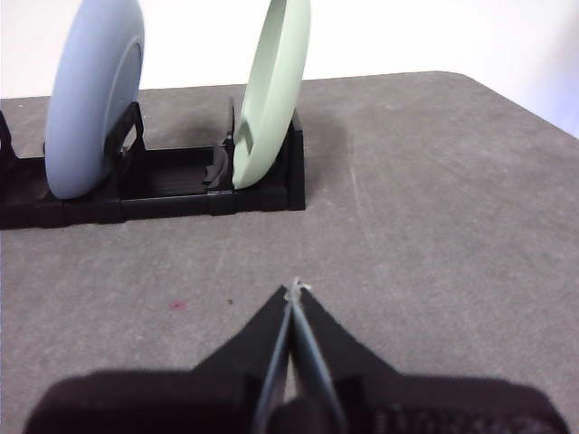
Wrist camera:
more distant: the plate rack located at (173, 185) or the blue plate located at (91, 95) ... plate rack
the spot at (205, 31) vs the spot at (216, 332) farther ... spot at (205, 31)
distance from camera to the spot at (564, 50) (inches) ... 29.3
farther from camera (the spot at (565, 363) vs the spot at (105, 56)) ... spot at (105, 56)
the spot at (371, 317) distance from viewpoint (inches) ... 10.9
measured depth of the spot at (194, 130) (inches) ... 21.6
3D dist the plate rack located at (173, 185) to the blue plate located at (91, 95) (inches) ... 5.5
